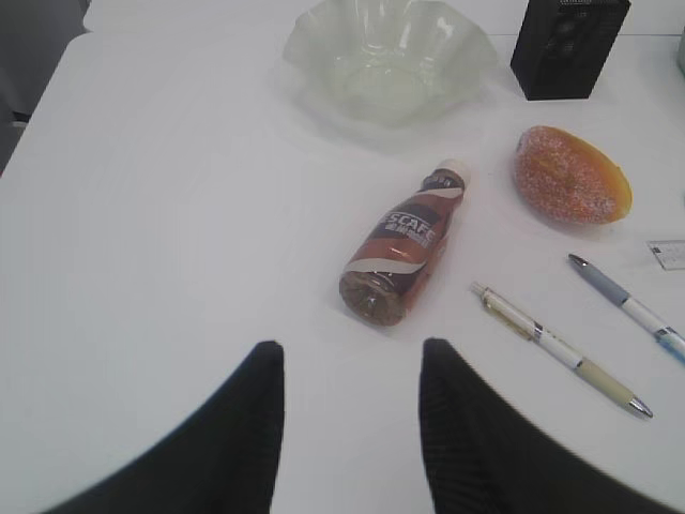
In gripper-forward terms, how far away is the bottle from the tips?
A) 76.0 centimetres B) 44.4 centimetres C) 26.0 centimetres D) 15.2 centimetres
C
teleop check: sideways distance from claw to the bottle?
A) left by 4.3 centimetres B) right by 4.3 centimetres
B
